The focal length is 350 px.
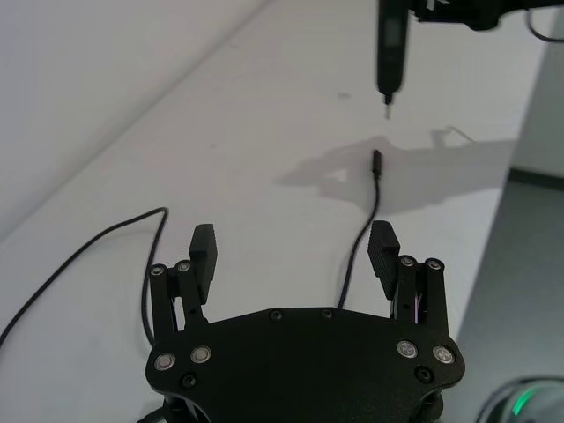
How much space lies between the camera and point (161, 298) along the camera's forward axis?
144mm

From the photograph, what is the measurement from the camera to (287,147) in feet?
1.510

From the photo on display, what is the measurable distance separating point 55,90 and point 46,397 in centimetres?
36.5

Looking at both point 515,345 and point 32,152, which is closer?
point 32,152

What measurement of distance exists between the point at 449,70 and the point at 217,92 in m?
0.370

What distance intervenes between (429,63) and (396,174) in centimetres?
25.5

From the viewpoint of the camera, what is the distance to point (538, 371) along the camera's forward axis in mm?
810

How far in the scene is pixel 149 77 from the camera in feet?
1.851

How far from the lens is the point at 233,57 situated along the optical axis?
2.138 ft

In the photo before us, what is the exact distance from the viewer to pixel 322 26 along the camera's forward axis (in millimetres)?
679

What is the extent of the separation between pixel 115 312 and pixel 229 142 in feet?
0.867

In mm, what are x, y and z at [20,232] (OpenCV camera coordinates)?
(-338, 25, 446)

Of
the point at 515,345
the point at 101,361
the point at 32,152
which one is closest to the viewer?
the point at 101,361

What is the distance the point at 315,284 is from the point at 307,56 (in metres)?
0.439

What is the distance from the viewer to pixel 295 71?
1.895 ft

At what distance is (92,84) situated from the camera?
1.595 feet

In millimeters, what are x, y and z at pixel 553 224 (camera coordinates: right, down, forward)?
(887, 36, 1116)

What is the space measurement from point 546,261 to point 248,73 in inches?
40.18

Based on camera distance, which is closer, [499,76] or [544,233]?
[499,76]

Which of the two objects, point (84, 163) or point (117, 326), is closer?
point (117, 326)

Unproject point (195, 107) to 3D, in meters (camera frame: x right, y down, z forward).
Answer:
(-0.142, -0.173, 0.571)

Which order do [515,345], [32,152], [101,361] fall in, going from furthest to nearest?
[515,345], [32,152], [101,361]

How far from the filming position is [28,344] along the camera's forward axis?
34.7 cm
